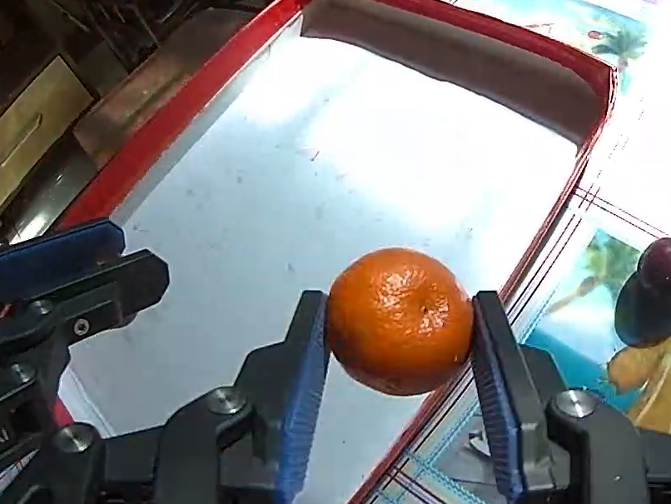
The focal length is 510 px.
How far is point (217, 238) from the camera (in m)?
0.248
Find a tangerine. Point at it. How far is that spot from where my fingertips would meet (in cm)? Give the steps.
Where the fingertips would meet: pixel (400, 319), depth: about 12.9 cm
Tangerine: pixel (400, 316), depth: about 10.5 cm
Ahead = object depth - fingertip depth = 10.5 - 12.9 = -2.4 cm
Right of the fingertips: about 0.0 cm
Down from the fingertips: about -0.8 cm
Distance = sqrt(ahead^2 + right^2 + down^2) = sqrt((-2.4)^2 + 0.0^2 + (-0.8)^2) = 2.5 cm
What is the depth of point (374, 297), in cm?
10.8
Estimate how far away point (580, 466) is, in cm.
6.4
